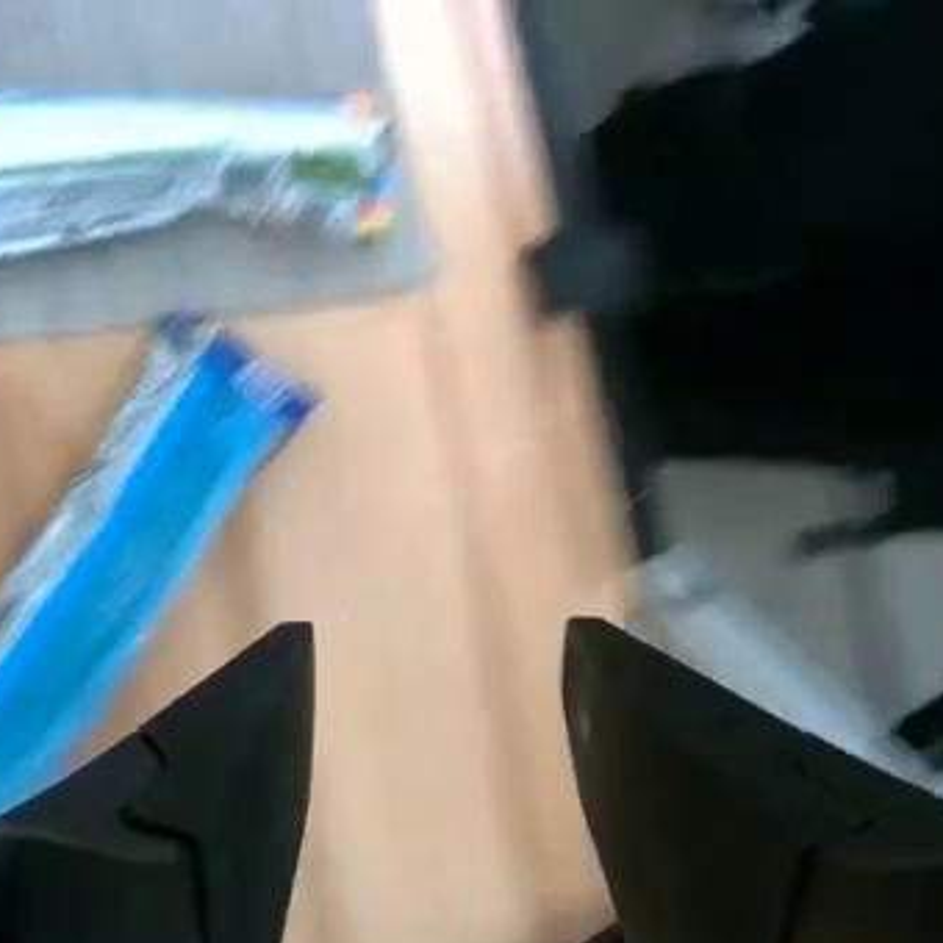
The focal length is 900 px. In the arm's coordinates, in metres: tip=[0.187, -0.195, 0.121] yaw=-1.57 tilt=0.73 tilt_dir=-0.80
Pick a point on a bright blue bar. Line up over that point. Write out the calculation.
Bright blue bar: at (84, 600)
Where the gripper would land: (142, 648)
Offset right in the picture: about -0.014 m
Offset up in the picture: about 0.011 m
Picture right, in the arm's axes = (cos(yaw), sin(yaw)) = (cos(-1.57), sin(-1.57)) = (0.001, -1.000)
Picture up, in the arm's axes = (-sin(yaw), cos(yaw)) = (1.000, 0.001)
Move = offset right * picture right + offset up * picture up = -0.014 * (0.001, -1.000) + 0.011 * (1.000, 0.001) = (0.011, 0.014) m
Goal = tip + move = (0.187, -0.195) + (0.011, 0.014) = (0.198, -0.181) m
Length of the move = sqrt(0.011^2 + 0.014^2) = 0.018 m
Lined up before moving (within 0.02 m)? 0.018 < 0.02, so yes
